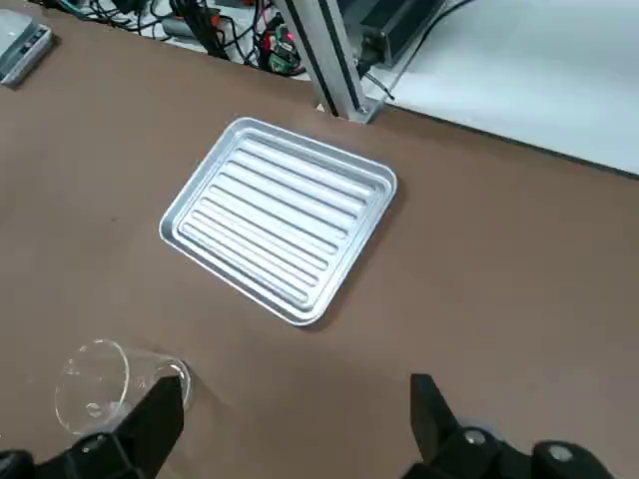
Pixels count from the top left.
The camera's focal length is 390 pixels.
Q1. Are my fingertips within 21cm of the ribbed metal tray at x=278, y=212? Answer yes or no.
A1. no

